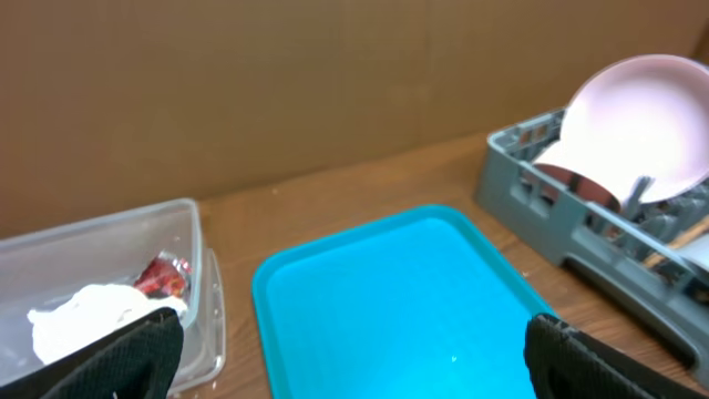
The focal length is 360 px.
**depth of the teal plastic tray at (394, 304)
In mm, please.**
430 mm

**Tell me the sideways offset of the grey dish rack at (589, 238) relative to the end effector. In mm, please.**
right: 269 mm

**For alignment with the teal plastic tray, what lateral step should the arm take in mm?**
right: 47 mm

**how far forward must the claw go to be level with the grey dish rack
In mm, please.**
279 mm

